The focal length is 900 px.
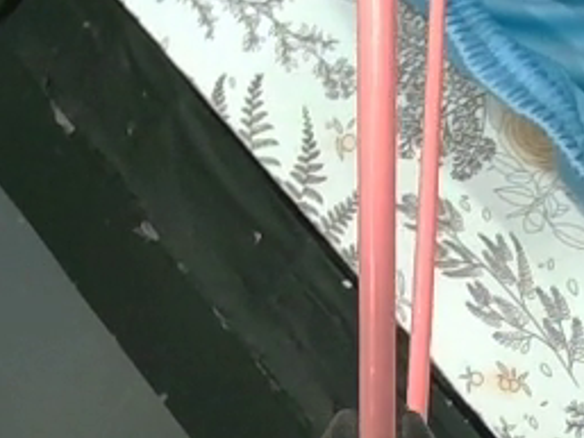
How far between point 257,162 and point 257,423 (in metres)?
0.12

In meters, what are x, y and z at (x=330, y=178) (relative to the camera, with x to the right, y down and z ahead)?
(0.018, -0.018, 0.412)

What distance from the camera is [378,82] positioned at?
0.10 meters

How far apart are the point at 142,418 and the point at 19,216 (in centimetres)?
12.9

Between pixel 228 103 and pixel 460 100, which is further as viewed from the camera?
pixel 228 103

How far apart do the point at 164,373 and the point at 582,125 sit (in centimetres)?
24.3

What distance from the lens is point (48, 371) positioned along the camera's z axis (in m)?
0.49

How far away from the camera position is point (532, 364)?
1.200 feet

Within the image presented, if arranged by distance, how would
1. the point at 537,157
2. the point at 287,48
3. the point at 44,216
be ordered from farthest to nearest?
the point at 44,216, the point at 287,48, the point at 537,157

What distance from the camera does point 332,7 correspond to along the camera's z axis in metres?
0.41

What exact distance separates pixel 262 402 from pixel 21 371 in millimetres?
151

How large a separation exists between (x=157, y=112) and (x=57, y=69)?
66 millimetres

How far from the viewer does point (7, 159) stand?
0.50 meters

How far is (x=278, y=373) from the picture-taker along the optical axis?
42.3 cm

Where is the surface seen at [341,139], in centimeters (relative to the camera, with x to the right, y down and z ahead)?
(2.3, -3.5, 41.0)

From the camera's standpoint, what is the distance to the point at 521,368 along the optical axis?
1.207 ft

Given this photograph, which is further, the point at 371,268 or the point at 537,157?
the point at 537,157

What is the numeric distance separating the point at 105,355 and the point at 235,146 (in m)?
0.13

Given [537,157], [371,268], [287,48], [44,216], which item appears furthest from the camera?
[44,216]

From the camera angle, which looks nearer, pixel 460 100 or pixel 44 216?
pixel 460 100

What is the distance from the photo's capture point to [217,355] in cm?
43.9

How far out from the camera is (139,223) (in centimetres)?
46.2

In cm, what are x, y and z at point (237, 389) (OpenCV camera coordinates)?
(-2.6, 8.3, 43.3)
